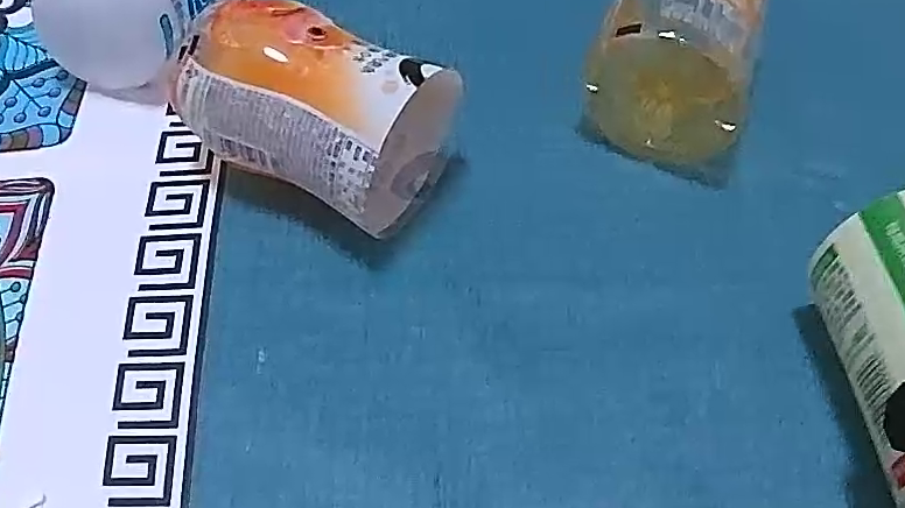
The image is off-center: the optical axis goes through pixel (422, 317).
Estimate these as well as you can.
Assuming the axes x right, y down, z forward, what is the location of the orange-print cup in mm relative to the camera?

(-34, -71, 257)

